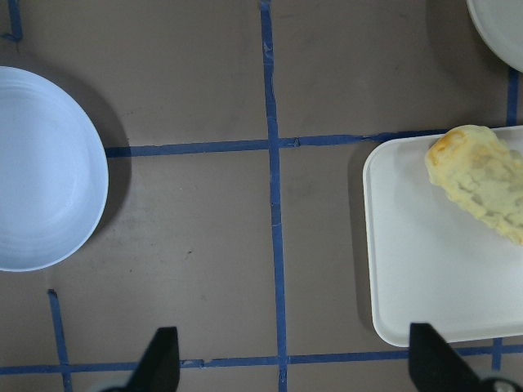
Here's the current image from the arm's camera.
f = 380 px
Report the distance the bread at (469, 162) lies ahead of the fingertips along the gripper's heading. In millimetres, please. Digits only.
184
On which side, left or right, of the fingers is the plate at (53, 161)?
left
Along the tool's pointing axis, how far past the tip is the plate at (53, 161), in millimetres? Digits only.
237
Where does the bread at (469, 162) sit laterally compared with the fingertips, in millimetres? Digits only. Positive means left.
-172
